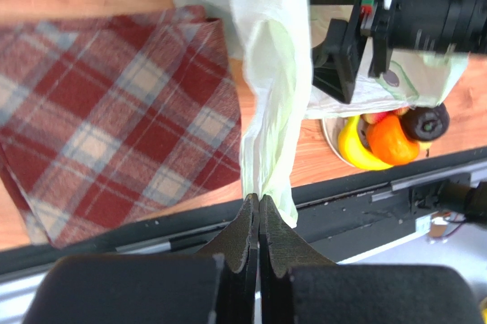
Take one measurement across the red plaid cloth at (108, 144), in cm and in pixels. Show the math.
Real size ≈ 21.5 cm
Opposite edges: (91, 19), (119, 225)
Size in pixels = sqrt((119 - 91)^2 + (225 - 19)^2) = 208 px
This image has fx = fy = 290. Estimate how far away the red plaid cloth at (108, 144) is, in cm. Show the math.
Depth = focal length * real size / size in pixels = 290 * 21.5 / 208 = 30.0 cm
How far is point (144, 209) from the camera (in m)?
0.342
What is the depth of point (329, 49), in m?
0.191
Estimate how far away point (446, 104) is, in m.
0.594
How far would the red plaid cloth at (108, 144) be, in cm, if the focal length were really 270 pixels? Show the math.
Depth = focal length * real size / size in pixels = 270 * 21.5 / 208 = 27.9 cm
